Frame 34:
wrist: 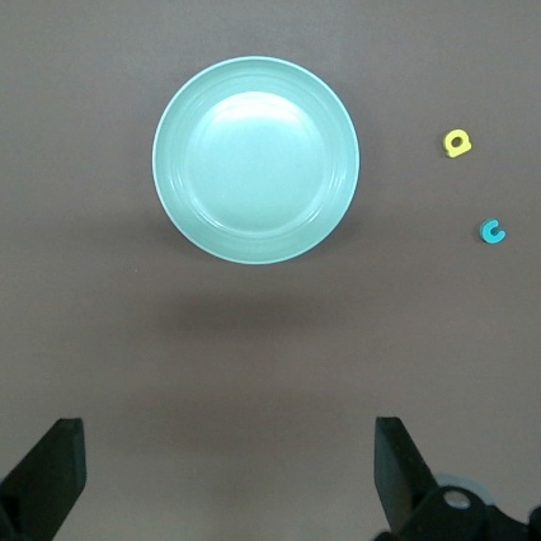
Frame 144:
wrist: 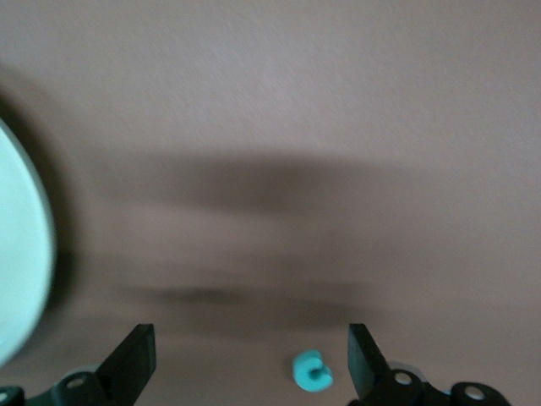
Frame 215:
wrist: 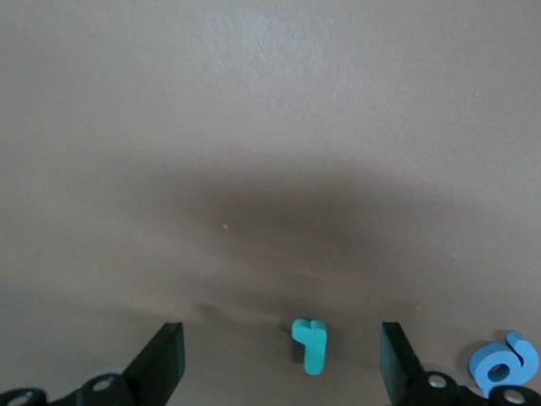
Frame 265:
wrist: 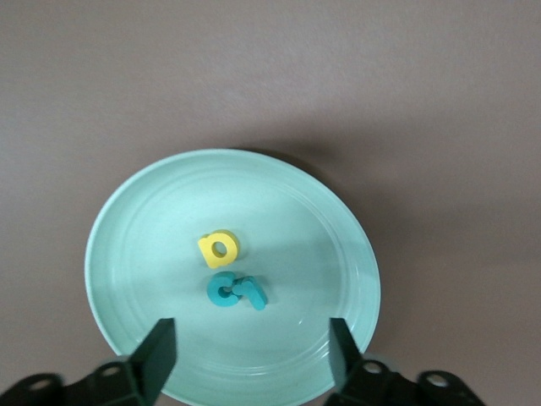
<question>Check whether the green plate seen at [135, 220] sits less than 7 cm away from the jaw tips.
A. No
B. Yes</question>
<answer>A</answer>
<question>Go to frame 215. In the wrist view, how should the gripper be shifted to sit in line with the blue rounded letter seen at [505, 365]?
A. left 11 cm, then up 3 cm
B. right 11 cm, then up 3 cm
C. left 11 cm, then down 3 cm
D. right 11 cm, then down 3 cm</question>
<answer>D</answer>
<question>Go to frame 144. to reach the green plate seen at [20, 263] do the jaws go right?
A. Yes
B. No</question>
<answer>B</answer>
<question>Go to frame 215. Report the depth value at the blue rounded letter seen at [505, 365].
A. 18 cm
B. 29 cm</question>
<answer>A</answer>
